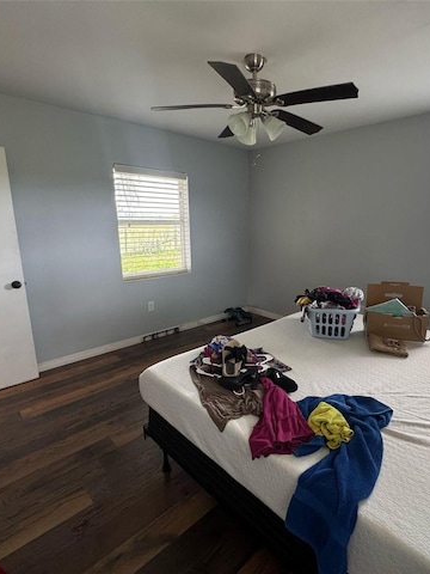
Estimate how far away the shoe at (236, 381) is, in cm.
145.7
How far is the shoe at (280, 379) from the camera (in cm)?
147.3
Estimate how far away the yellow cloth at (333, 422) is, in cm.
112.2
